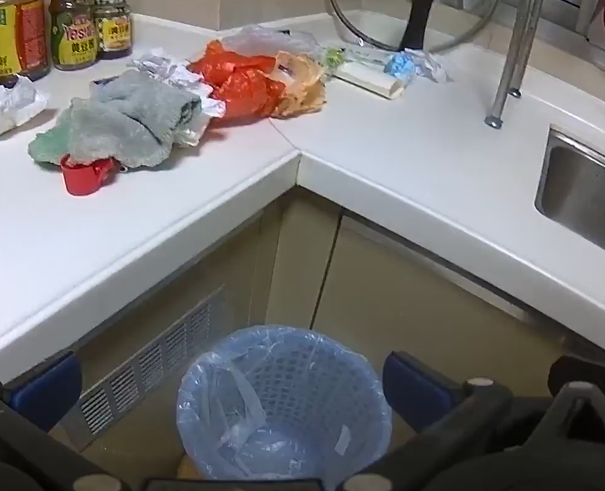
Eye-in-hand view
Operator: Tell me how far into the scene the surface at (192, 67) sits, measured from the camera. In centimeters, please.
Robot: 43.2 centimeters
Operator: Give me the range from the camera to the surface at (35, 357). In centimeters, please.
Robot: 25.1 centimeters
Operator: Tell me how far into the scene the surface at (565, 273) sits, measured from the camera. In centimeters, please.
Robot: 36.8 centimeters
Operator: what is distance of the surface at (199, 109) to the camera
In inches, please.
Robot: 15.0 inches
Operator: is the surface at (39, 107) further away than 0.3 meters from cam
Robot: yes
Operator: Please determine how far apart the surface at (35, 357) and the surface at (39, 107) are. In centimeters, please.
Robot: 29.6 centimeters
